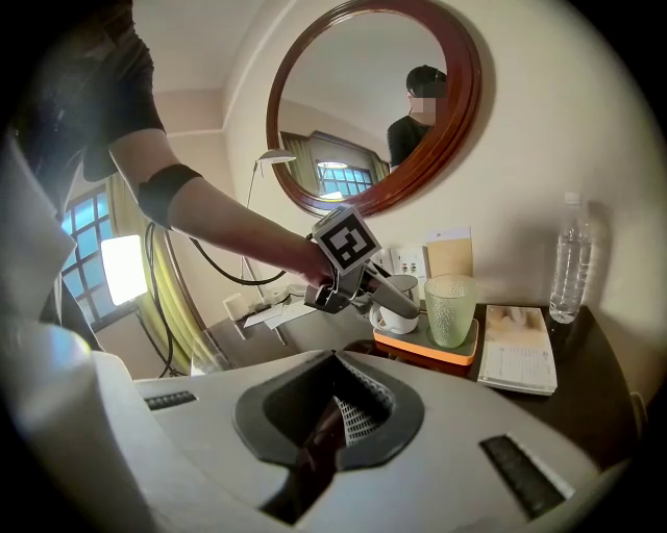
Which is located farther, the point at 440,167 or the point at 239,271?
the point at 239,271

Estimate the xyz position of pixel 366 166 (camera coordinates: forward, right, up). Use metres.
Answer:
(0.362, 0.075, 0.272)

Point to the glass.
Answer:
(450,309)

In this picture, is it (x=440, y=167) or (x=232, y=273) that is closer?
(x=440, y=167)

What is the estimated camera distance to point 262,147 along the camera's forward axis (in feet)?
2.189

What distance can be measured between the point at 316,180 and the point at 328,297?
1.460ft

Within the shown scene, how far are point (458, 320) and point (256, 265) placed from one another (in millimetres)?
1414

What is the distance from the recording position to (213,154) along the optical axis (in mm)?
954

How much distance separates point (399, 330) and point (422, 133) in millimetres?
401

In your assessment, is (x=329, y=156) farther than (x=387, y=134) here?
Yes

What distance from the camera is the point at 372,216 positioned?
41.4 cm

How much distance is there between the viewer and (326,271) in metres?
0.229

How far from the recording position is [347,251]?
0.192 m

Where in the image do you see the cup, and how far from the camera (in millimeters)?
(400, 325), 257 millimeters

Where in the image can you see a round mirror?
(374, 105)

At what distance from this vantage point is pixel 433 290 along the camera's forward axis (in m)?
0.225

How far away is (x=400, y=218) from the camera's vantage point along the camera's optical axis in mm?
364

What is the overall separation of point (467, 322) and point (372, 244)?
18.2 centimetres

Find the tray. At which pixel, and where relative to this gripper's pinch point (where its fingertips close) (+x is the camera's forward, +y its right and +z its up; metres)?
[431,350], offset (0.105, 0.157, -0.075)

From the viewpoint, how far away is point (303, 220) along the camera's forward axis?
2.106 feet

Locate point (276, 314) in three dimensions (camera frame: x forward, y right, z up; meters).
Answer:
(0.539, -0.221, -0.164)
